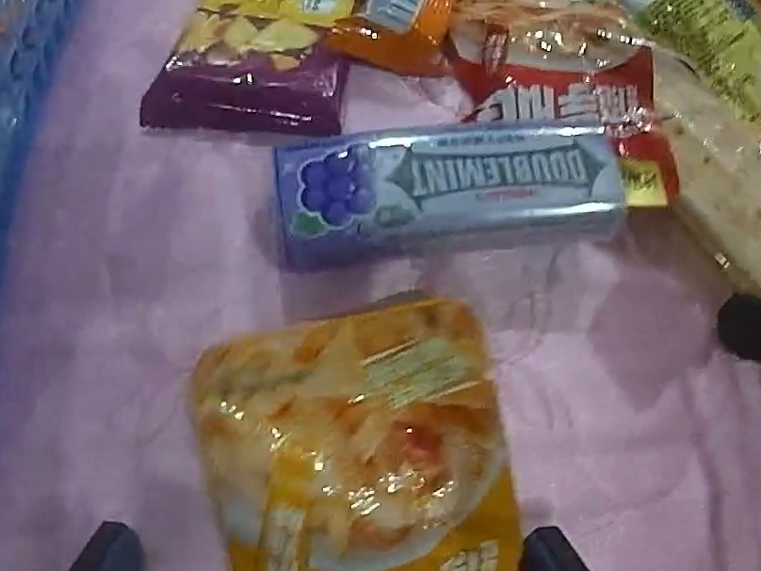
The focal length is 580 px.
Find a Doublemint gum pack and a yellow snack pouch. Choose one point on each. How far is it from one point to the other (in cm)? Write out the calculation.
Doublemint gum pack: pixel (450, 196), depth ≈ 11.1 cm
Yellow snack pouch: pixel (363, 514), depth ≈ 10.8 cm
Gap in the image plane ≈ 6.5 cm
Depth gap = 11.1 - 10.8 = 0.3 cm
Total distance = √(gap in the image plane² + depth gap²) = √(6.5² + 0.3²) = 6.5 cm
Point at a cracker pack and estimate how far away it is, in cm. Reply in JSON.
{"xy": [759, 215], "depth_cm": 12.7}
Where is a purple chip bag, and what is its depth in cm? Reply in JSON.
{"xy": [251, 51], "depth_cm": 13.4}
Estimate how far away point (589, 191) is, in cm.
11.0
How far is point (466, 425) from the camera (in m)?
0.113
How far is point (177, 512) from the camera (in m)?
0.112
